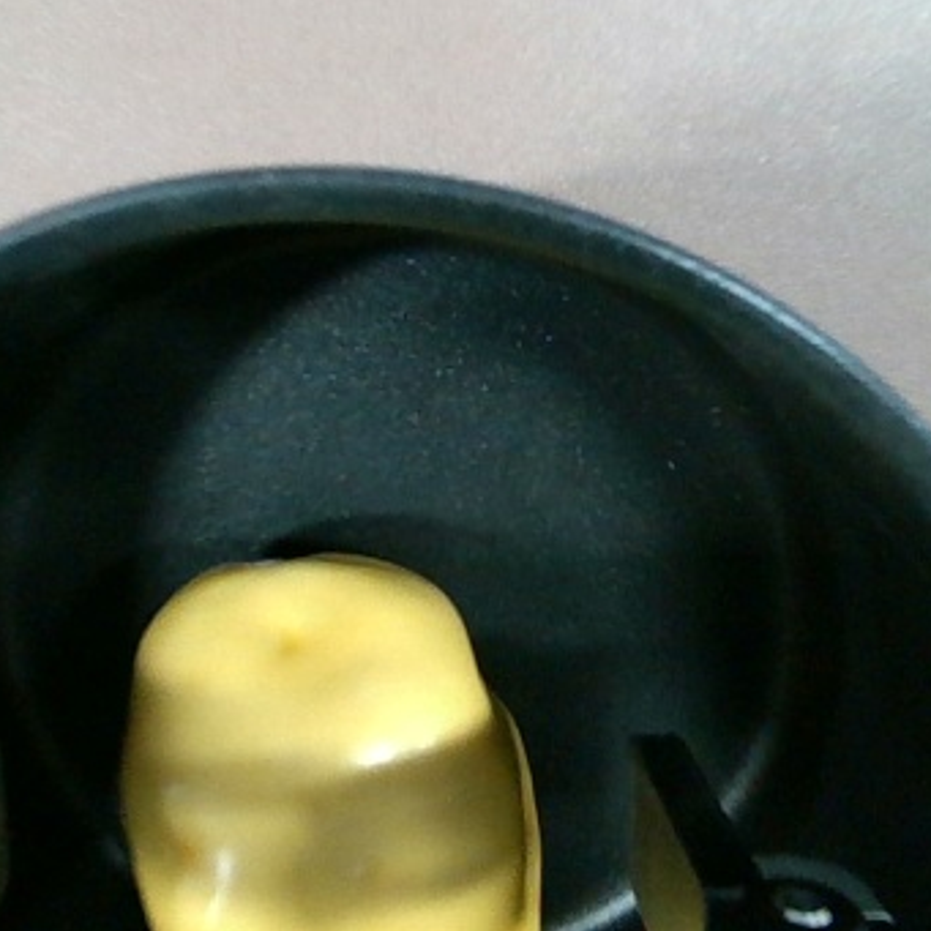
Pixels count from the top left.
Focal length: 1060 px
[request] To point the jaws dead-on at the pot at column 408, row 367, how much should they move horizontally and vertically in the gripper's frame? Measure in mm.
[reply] 15 mm right and 57 mm up
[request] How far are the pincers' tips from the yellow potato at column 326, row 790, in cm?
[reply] 1.7 cm
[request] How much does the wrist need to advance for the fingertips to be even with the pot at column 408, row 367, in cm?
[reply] 2.8 cm
